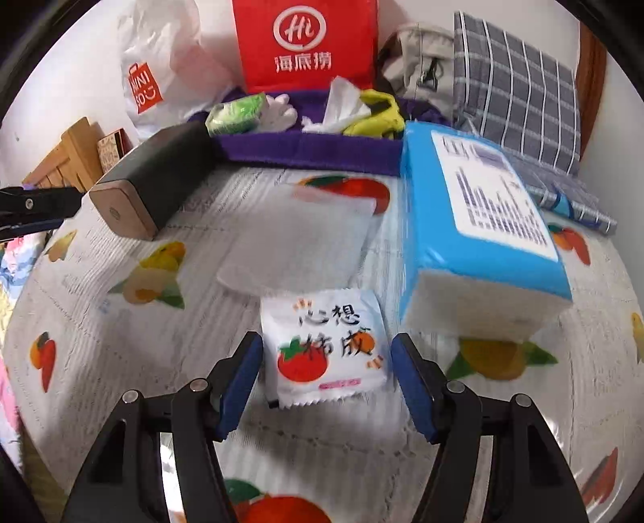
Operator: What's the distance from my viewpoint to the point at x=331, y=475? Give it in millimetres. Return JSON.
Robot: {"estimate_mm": 85}
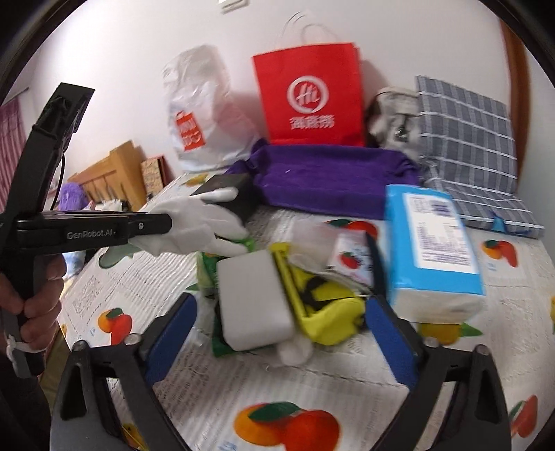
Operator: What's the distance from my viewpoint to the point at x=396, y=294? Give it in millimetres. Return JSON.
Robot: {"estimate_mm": 145}
